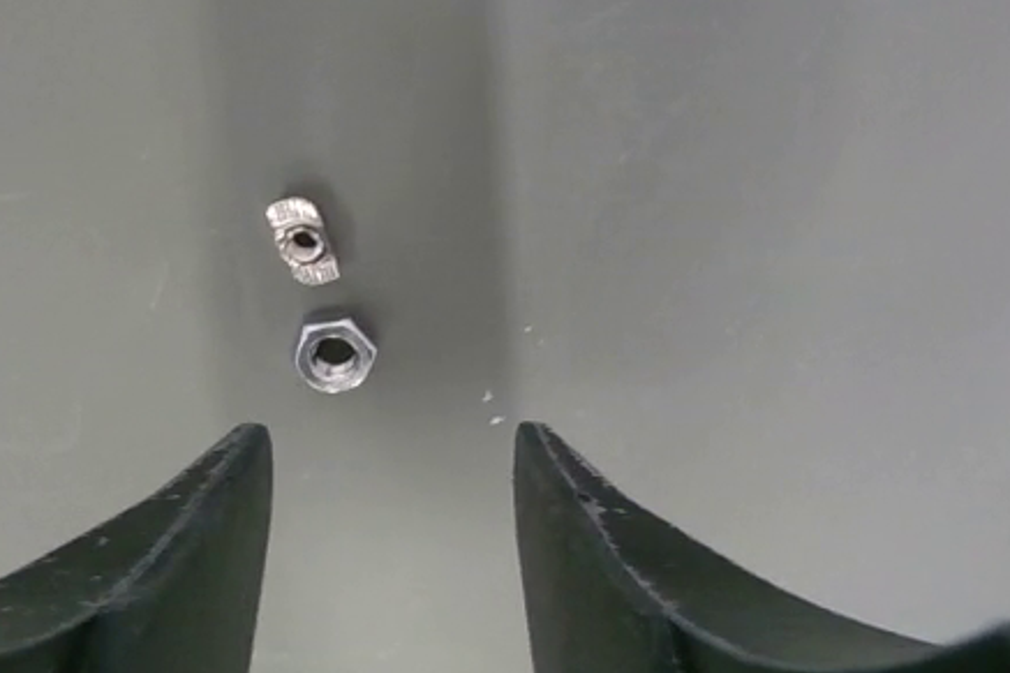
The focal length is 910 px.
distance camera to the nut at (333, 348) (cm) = 16
